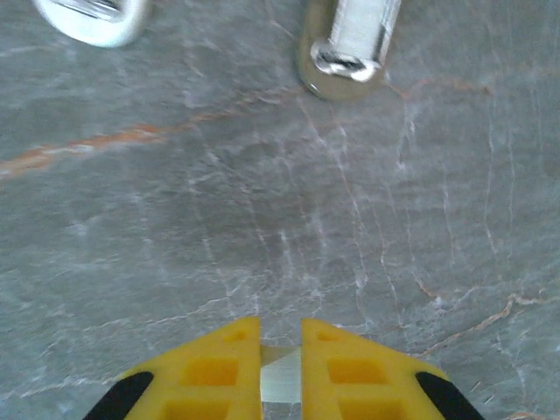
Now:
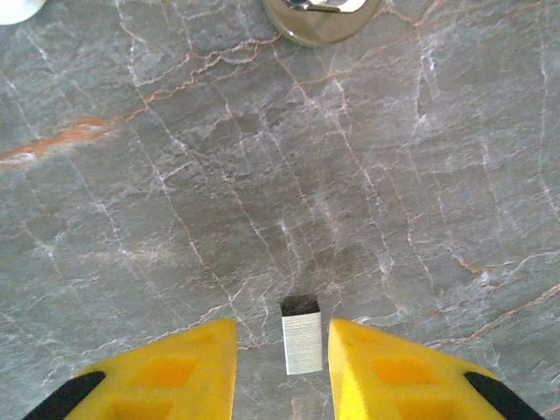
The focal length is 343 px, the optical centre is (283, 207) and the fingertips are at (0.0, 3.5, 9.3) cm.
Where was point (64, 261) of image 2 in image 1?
[92, 240]
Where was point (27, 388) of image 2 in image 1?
[26, 357]
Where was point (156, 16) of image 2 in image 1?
[215, 59]
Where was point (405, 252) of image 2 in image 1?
[377, 271]
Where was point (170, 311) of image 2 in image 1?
[174, 299]
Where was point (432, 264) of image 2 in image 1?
[398, 284]
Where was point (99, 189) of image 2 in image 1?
[138, 183]
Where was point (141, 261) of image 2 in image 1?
[159, 249]
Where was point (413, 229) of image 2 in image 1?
[386, 253]
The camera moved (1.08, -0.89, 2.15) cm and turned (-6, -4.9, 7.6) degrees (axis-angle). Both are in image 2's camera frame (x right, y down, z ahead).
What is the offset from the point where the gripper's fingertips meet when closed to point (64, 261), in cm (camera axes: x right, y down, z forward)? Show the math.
Same point in image 1: (92, 240)
Lens distortion: small
Without the rotation = (92, 240) rotated by (6, 4.9, -7.6) degrees = (133, 225)
Disparity in x = 133 - 64 = 69 px
Pixels from centre = 133 - 283 = -150 px
Depth = (focal length * move right - pixels from centre * move ahead) / disparity = (343 * 1.08 - (-150) * 2.15) / 69 = (370.44 - (-322.5)) / 69 = 692.94 / 69 = 10.0 cm
Right of the camera = (x - centre x) * depth / focal length = (64 - 283) * 10.0 / 343 = -6.4 cm
Down from the camera = (y - centre y) * depth / focal length = (261 - 207) * 10.0 / 343 = 1.6 cm
Offset = (right, down, depth) - fingertips = (-6.4, 1.6, 10.0) - (0.0, 3.5, 9.3) = (-6.4, -1.9, 0.7) cm
Between the fingers? no
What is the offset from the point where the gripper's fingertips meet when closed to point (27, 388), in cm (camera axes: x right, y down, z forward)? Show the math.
Same point in image 1: (26, 357)
Lens distortion: small
Without the rotation = (26, 357) rotated by (6, 4.9, -7.6) degrees = (96, 337)
Disparity in x = 96 - 27 = 69 px
Pixels from centre = 96 - 283 = -187 px
Depth = (focal length * move right - pixels from centre * move ahead) / disparity = (343 * 1.08 - (-187) * 2.15) / 69 = (370.44 - (-402.05)) / 69 = 772.49 / 69 = 11.2 cm
Right of the camera = (x - centre x) * depth / focal length = (27 - 283) * 11.2 / 343 = -8.4 cm
Down from the camera = (y - centre y) * depth / focal length = (388 - 207) * 11.2 / 343 = 5.9 cm
Offset = (right, down, depth) - fingertips = (-8.4, 5.9, 11.2) - (0.0, 3.5, 9.3) = (-8.4, 2.4, 1.9) cm
Between the fingers? no
